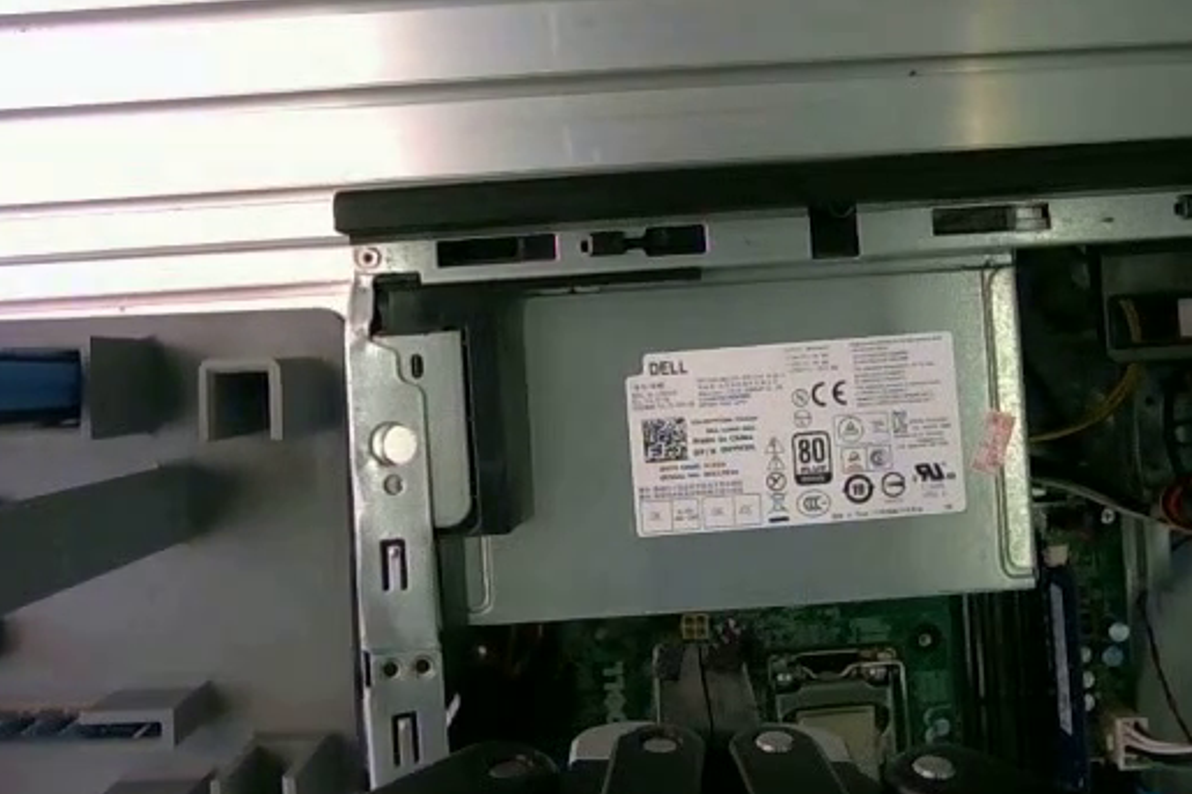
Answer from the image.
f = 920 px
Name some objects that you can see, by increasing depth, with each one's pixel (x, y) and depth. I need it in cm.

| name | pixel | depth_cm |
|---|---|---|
| green motherboard | [1095, 552] | 34.8 |
| green motherboard | [612, 660] | 35.0 |

